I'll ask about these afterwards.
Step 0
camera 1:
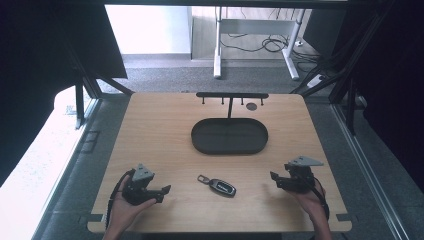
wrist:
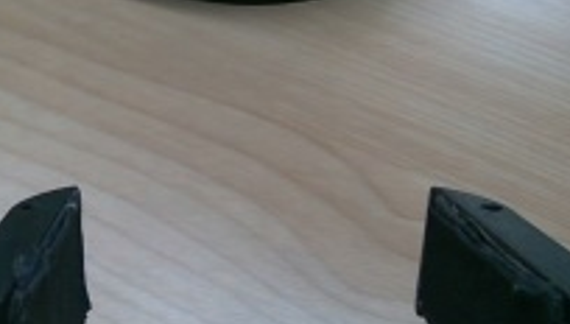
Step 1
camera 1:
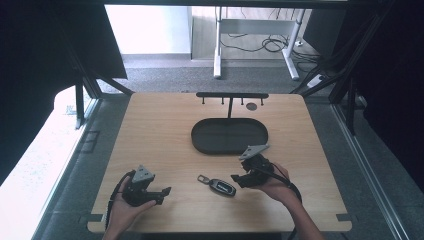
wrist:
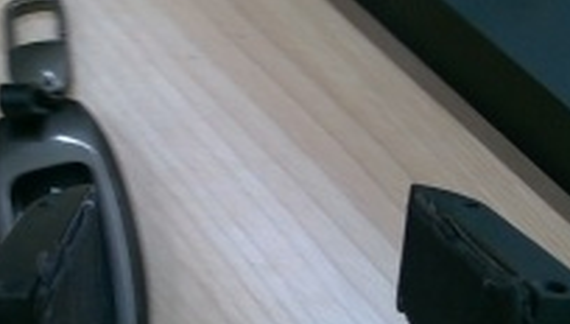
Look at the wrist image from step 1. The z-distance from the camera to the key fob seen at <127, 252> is 6.5 inches.
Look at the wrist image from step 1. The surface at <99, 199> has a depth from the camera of 6.6 inches.
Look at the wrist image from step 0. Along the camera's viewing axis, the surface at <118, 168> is 6.4 inches out.
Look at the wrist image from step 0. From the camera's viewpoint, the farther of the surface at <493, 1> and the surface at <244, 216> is the surface at <493, 1>.
